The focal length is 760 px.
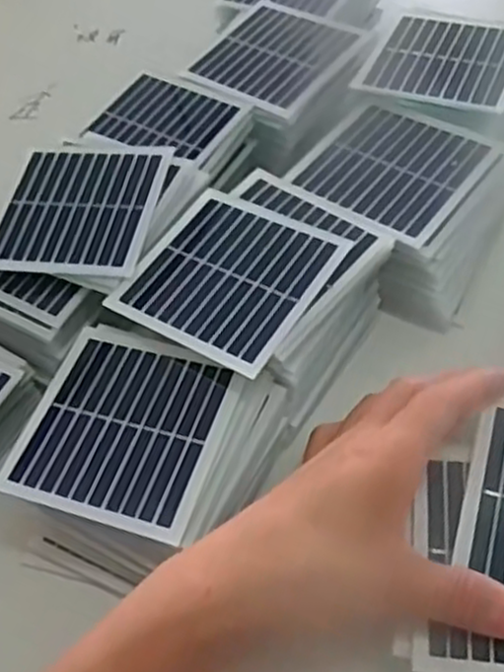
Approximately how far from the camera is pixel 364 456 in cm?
29.1

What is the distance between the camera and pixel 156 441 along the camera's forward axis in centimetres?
33.5

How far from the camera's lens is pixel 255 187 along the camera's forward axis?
410mm

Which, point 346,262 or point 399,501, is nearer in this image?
point 399,501

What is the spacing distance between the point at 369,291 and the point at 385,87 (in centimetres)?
13.3

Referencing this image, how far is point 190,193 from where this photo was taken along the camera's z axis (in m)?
0.406

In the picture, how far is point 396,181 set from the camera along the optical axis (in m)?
0.408

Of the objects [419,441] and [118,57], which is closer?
[419,441]

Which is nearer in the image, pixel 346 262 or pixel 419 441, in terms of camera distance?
pixel 419 441

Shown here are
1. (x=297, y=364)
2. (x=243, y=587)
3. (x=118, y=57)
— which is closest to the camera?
(x=243, y=587)

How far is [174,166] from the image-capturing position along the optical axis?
16.36 inches

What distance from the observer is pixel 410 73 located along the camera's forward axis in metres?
0.448

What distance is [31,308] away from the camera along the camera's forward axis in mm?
392

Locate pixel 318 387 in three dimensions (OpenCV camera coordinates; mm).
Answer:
(33, 25, 375)

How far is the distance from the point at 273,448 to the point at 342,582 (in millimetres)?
89

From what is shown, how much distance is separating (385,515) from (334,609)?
38mm

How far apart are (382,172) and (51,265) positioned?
184mm

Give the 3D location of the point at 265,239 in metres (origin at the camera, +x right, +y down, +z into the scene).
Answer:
(0.007, -0.049, 0.381)

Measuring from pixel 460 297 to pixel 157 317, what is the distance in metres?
0.158

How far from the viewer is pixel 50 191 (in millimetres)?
416

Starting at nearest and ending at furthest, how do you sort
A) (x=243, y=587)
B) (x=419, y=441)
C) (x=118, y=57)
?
(x=243, y=587), (x=419, y=441), (x=118, y=57)

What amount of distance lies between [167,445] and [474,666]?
0.490ft

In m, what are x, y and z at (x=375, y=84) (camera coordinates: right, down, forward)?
(0.073, -0.149, 0.442)
